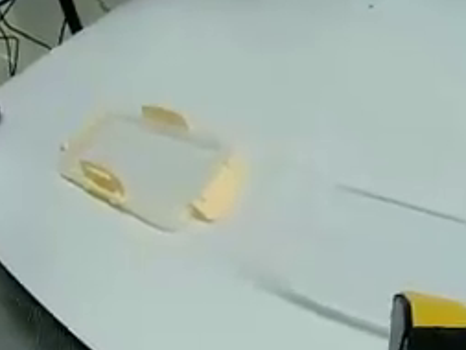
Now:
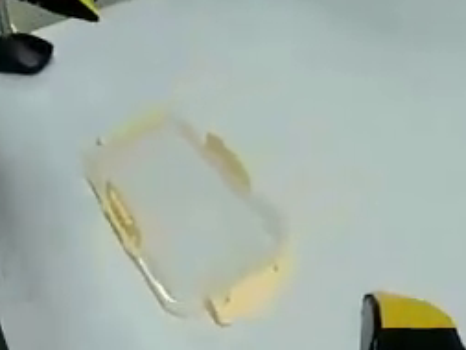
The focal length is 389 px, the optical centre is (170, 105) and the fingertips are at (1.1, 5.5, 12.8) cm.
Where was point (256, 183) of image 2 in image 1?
[192, 123]
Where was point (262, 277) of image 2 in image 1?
[222, 175]
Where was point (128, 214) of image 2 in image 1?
[108, 174]
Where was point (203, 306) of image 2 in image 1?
[189, 215]
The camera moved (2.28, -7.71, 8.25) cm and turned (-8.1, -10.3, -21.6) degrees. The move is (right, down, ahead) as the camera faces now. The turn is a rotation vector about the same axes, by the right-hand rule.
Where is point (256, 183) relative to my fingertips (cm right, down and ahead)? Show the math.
In image 1: (192, 123)
Lens distortion: small
Without the rotation = (192, 123) rotated by (8.1, 10.3, 21.6) degrees = (264, 89)
Shift in y = 89 - 183 = -94 px
Pixels from centre = 89 - 105 = -16 px
Depth = (focal length * move down - pixels from centre * move ahead) / shift = (389 * (-7.71) - (-16) * 8.25) / (-94) = (-2999.19 - (-132)) / (-94) = -2867.19 / (-94) = 30.5 cm
Right of the camera ~ 7.0 cm
Down from the camera ~ 6.3 cm
From the fingertips = (right, down, depth) - fingertips = (7.0, 6.3, 30.5) - (1.1, 5.5, 12.8) = (5.9, 0.8, 17.7) cm
Is that point where the fingertips would close? no
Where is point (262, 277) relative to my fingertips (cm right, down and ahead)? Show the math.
In image 1: (222, 175)
Lens distortion: too large to triangulate
Depth ~ 24.0 cm
Right of the camera ~ 6.2 cm
Down from the camera ~ 11.7 cm
From the fingertips = (right, down, depth) - fingertips = (6.2, 11.7, 24.0) - (1.1, 5.5, 12.8) = (5.1, 6.2, 11.2) cm
Is that point where the fingertips would close? no
